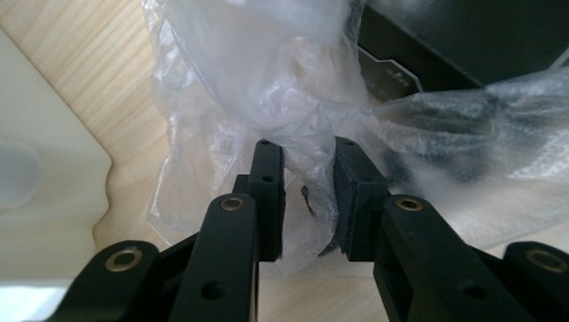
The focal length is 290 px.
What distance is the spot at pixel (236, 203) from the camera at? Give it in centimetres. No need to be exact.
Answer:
About 8 cm from the camera.
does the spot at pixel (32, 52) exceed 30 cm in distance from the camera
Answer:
No
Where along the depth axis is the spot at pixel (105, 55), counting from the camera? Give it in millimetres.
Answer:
148 mm or so.
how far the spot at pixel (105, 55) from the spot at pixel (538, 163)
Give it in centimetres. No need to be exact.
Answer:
My estimate is 19 cm.
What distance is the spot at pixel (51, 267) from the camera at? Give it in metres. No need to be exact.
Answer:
Depth: 0.10 m.
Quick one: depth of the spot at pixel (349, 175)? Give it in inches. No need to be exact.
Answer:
About 3 in from the camera.
